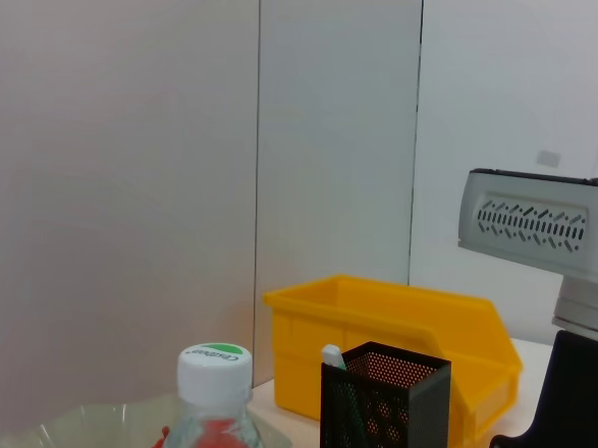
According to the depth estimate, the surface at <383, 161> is 35.8 inches from the camera.
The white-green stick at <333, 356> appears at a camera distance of 17.5 inches.
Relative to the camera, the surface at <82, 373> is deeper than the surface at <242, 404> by 9.4 inches.
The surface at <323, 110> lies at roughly 29.7 inches from the camera.
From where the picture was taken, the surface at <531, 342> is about 35.2 inches away.
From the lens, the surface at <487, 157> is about 37.0 inches away.
